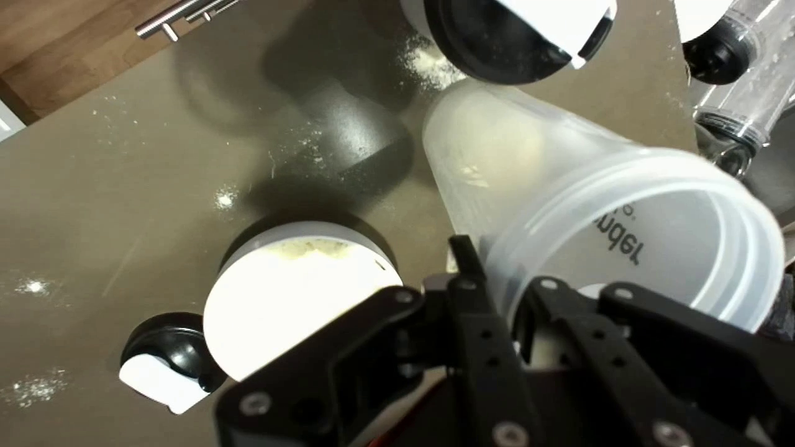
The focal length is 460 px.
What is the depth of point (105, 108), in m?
0.332
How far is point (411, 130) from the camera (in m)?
0.390
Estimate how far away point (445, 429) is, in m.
0.084
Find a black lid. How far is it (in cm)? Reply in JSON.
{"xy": [722, 51], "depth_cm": 54.0}
